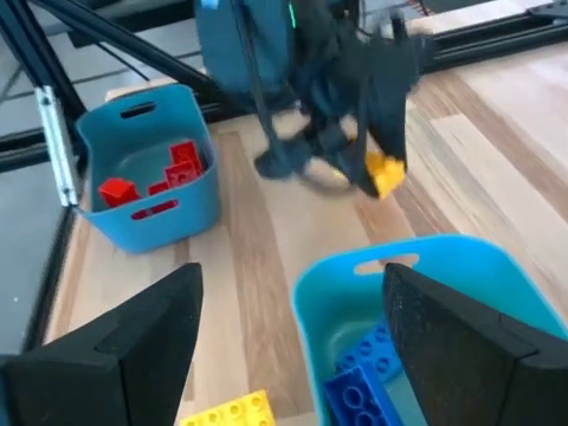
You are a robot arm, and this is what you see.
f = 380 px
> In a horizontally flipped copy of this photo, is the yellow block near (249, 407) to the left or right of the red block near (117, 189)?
Left.
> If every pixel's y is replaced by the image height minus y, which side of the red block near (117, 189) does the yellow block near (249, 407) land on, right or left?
Right.
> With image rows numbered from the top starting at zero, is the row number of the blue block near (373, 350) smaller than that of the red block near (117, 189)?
No.
